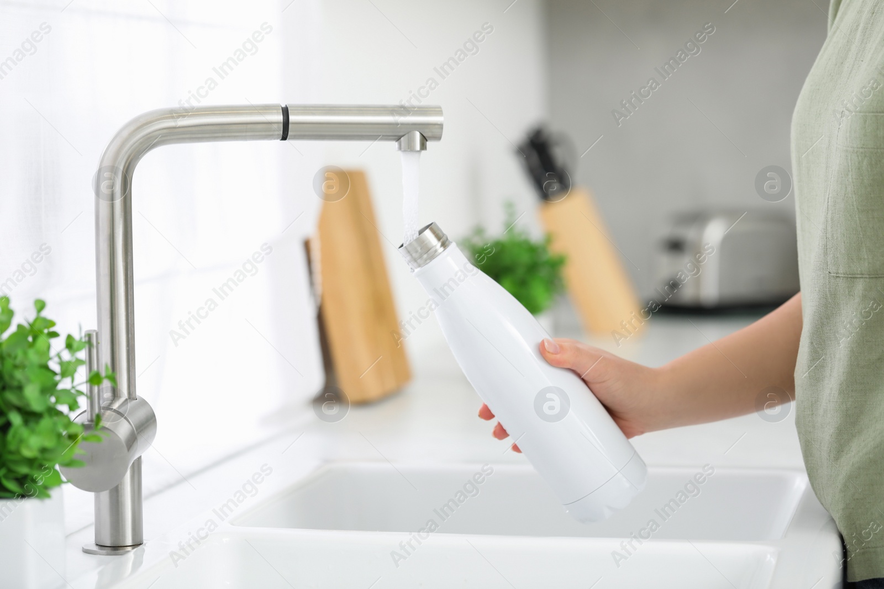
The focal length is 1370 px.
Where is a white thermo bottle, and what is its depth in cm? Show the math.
Position in the image: (527, 382)
Edge pixels: (418, 237), (622, 507)
Size in pixels = sqrt((622 - 418)**2 + (507 - 237)**2) = 338 px
True size ~ 23.5 cm
Distance = focal length * true size / size in pixels = 1370 * 23.5 / 338 = 95.3 cm
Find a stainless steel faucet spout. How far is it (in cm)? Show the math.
Position in the image: (119, 266)
Edge pixels: (88, 549), (278, 104)
Size in pixels = sqrt((278 - 88)**2 + (549 - 104)**2) = 484 px
True size ~ 33.6 cm
Distance = focal length * true size / size in pixels = 1370 * 33.6 / 484 = 95.1 cm
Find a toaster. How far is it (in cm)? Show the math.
Position in the image: (727, 260)
Edge pixels: (657, 269), (796, 251)
Size in pixels = sqrt((796 - 657)**2 + (269 - 251)**2) = 140 px
True size ~ 27.6 cm
Distance = focal length * true size / size in pixels = 1370 * 27.6 / 140 = 270.1 cm
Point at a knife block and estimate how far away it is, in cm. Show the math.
Position in the image: (356, 300)
Edge pixels: (346, 172), (369, 400)
Size in pixels = sqrt((369 - 346)**2 + (400 - 172)**2) = 229 px
True size ~ 27.5 cm
Distance = focal length * true size / size in pixels = 1370 * 27.5 / 229 = 164.5 cm
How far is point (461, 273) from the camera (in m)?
0.94
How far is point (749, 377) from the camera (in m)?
1.09
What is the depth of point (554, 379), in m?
0.95
